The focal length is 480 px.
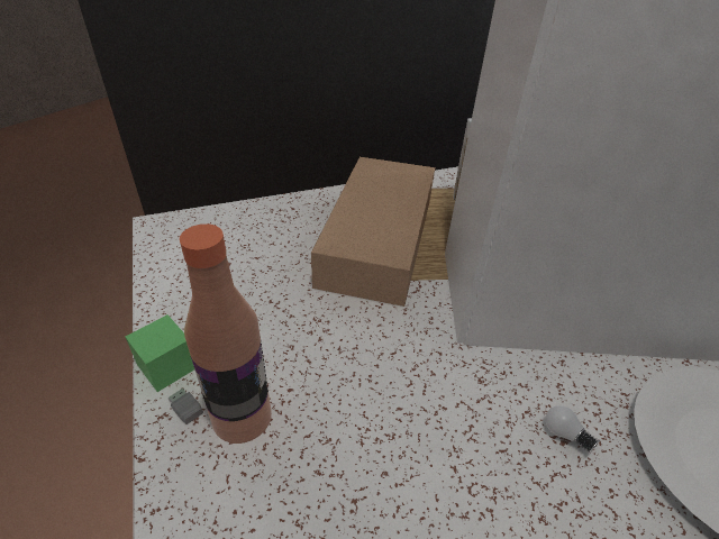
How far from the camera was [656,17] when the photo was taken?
1.098ft

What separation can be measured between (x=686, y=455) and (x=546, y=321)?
178 mm

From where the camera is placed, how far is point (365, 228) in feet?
2.077

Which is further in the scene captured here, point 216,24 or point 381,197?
point 216,24

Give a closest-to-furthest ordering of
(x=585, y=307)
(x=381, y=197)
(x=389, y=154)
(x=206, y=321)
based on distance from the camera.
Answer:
(x=206, y=321), (x=585, y=307), (x=381, y=197), (x=389, y=154)

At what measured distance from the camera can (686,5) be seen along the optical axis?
329 mm

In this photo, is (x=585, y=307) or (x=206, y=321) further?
(x=585, y=307)

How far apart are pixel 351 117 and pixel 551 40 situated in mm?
677

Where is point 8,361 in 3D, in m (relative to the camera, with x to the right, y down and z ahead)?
(-1.231, 0.321, 1.659)

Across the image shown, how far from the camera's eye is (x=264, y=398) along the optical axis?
0.451m

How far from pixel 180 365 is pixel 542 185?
40.3cm

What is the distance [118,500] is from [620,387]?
1343 millimetres

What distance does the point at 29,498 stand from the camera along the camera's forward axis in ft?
4.319

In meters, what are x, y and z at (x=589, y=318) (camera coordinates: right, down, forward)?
(0.253, 0.054, 0.531)

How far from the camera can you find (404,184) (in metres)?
0.720

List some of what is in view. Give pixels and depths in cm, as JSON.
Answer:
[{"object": "bottle", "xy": [224, 340], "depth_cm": 37.2}, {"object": "bulb", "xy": [569, 427], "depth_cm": 46.7}, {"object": "block", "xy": [161, 352], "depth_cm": 48.5}, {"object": "plug", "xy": [185, 405], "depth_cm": 48.2}]

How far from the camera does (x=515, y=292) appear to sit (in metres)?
0.511

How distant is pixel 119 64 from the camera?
78.6cm
